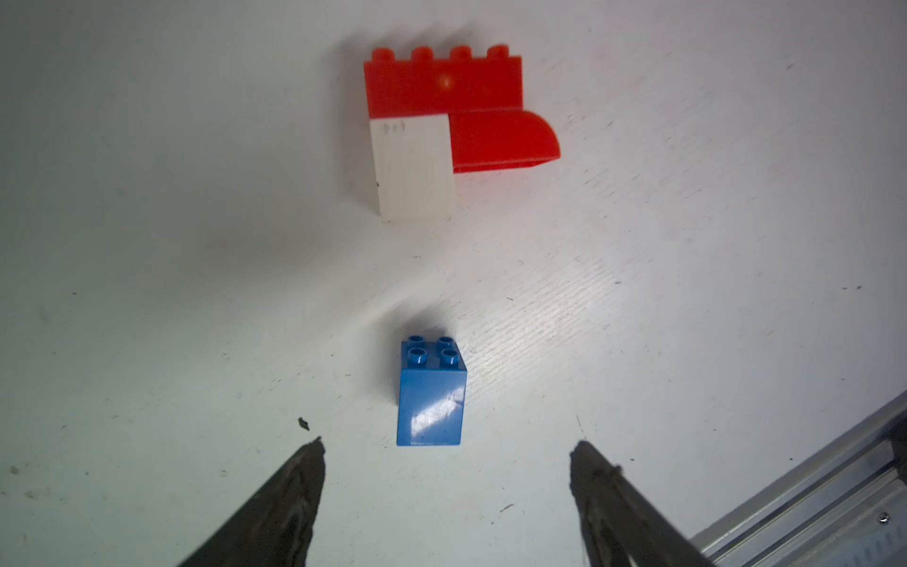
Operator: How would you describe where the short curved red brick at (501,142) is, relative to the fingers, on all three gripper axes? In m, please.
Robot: Right by 0.023 m, up by 0.076 m, forward by 0.083 m.
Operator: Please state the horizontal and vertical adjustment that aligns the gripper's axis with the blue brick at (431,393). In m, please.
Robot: Left by 0.008 m, down by 0.024 m.
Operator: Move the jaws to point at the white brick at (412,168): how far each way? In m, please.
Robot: Left by 0.015 m, up by 0.067 m.
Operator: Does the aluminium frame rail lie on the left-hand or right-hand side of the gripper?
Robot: Right.
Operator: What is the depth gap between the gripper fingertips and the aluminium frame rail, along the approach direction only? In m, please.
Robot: 0.086 m.
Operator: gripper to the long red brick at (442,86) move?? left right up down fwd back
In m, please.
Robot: Left by 0.002 m, up by 0.095 m, forward by 0.085 m.
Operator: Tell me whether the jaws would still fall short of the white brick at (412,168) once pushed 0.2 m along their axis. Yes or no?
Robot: No.
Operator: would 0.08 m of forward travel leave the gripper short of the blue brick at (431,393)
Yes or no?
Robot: No.
